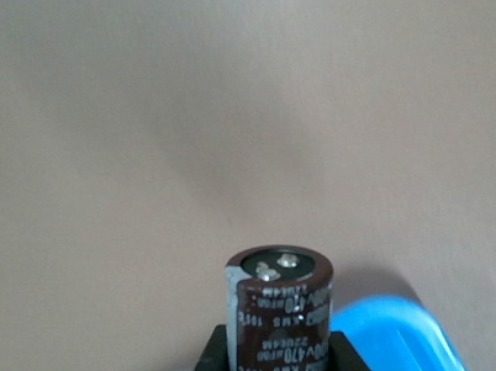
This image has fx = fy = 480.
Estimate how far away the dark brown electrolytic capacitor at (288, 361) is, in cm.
13.1
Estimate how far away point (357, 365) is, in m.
0.134
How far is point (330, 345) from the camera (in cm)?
14.9
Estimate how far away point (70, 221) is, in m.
0.304
